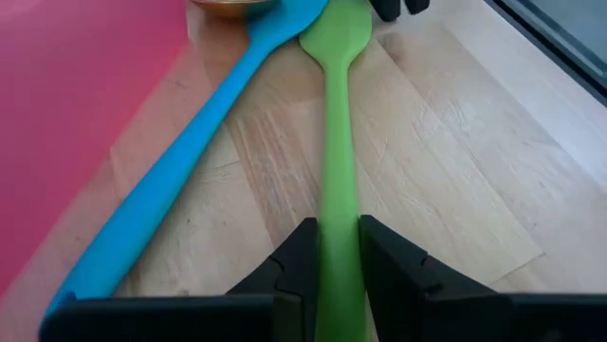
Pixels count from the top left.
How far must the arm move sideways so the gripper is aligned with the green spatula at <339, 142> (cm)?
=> right by 0.3 centimetres
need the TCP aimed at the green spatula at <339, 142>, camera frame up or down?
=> up
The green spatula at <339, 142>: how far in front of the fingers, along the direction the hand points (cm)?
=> 2.3 centimetres
